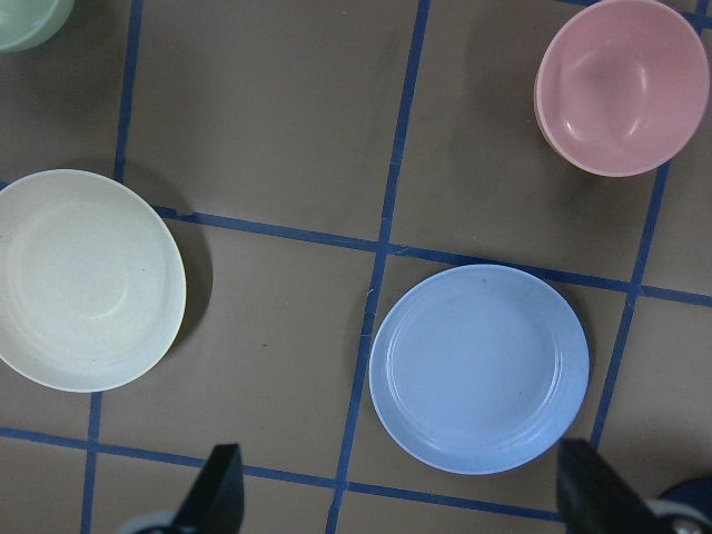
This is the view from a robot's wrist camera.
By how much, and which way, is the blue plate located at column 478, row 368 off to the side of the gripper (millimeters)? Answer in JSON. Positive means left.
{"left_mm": -102}
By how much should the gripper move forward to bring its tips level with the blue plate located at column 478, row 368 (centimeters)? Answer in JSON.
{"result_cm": 32.9}
